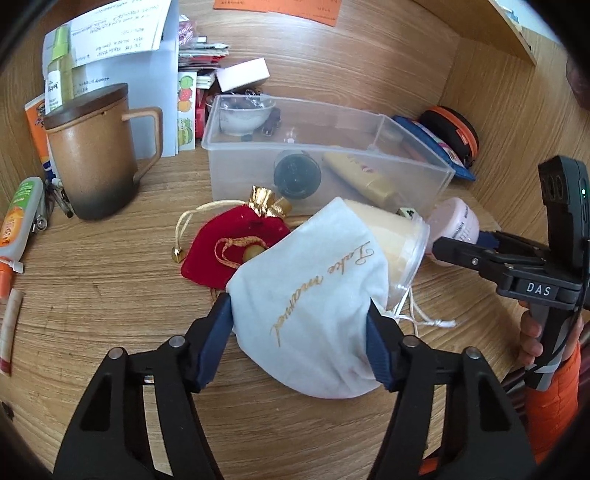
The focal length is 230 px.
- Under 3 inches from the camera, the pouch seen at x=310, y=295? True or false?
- False.
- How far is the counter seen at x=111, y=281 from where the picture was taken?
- 5.0 inches.
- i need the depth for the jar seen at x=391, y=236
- 5.1 inches.
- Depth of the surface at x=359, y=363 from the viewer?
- 3.6 inches.
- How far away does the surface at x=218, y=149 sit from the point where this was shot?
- 5.5 inches.
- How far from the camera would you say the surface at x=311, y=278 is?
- 4.2 inches.
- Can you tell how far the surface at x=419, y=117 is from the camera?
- 16.6 inches.
